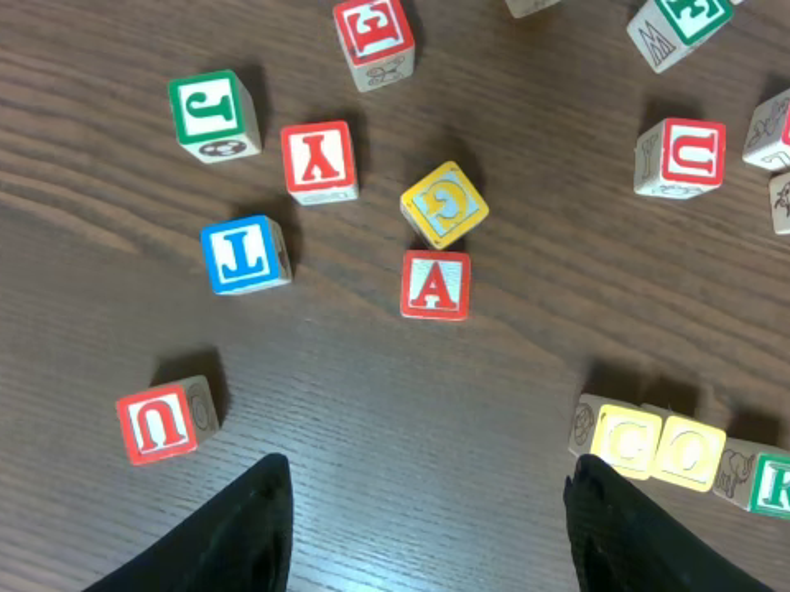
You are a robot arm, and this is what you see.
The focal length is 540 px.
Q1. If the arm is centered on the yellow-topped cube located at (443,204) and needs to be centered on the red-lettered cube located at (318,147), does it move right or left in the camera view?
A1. Left.

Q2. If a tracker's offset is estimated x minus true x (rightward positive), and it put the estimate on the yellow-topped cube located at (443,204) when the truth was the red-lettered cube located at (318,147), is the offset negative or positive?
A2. Positive.

